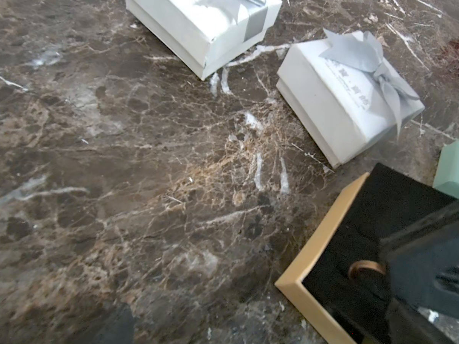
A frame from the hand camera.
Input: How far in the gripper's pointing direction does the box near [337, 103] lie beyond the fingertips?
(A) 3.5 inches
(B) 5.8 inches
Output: A
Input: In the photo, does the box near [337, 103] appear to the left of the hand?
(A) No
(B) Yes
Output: A
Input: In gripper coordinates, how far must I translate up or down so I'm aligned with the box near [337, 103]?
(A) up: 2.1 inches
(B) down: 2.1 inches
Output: A
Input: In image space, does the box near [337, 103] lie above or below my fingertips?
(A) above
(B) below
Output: A
